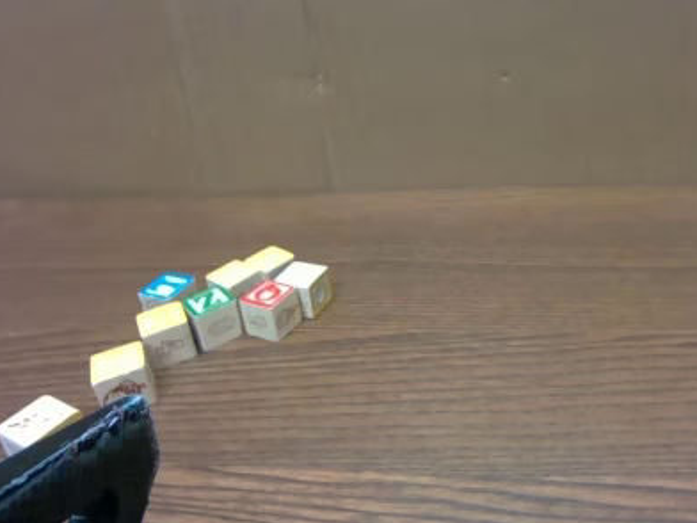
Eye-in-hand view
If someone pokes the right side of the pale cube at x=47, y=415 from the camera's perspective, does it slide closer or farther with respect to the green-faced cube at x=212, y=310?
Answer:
Farther
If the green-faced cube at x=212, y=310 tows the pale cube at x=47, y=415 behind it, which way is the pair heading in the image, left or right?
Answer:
Right
